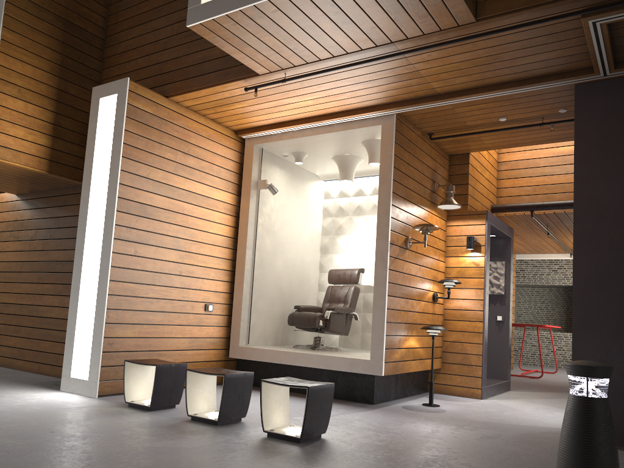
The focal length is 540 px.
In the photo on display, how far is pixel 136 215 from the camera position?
538 centimetres

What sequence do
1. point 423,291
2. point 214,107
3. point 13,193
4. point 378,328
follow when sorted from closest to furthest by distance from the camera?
point 378,328
point 214,107
point 423,291
point 13,193

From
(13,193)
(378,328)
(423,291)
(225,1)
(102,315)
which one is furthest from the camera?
(13,193)

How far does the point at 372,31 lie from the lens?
4.15 m

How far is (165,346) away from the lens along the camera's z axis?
223 inches

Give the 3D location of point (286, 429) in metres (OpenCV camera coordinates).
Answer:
(-0.18, 1.20, 3.84)

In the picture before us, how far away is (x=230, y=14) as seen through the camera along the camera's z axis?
4.03 m

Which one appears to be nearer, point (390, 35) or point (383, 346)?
point (390, 35)

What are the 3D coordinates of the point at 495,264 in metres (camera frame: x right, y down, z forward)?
(2.66, 0.05, 7.81)

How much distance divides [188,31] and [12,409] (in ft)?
13.0

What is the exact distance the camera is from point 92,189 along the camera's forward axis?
538 centimetres

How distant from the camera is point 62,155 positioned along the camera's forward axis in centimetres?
597

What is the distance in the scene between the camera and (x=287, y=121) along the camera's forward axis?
243 inches

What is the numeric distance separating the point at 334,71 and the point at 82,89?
3140mm

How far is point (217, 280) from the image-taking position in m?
6.36

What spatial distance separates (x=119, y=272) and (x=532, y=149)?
599 cm

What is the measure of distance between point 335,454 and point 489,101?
3714 mm

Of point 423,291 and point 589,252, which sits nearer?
point 589,252

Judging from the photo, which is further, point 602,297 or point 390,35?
point 602,297

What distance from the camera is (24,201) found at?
22.9ft

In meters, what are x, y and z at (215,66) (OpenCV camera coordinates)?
(-0.96, -1.92, 5.34)

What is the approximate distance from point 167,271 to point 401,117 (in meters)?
2.97

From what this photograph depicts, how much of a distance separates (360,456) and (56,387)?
11.4ft
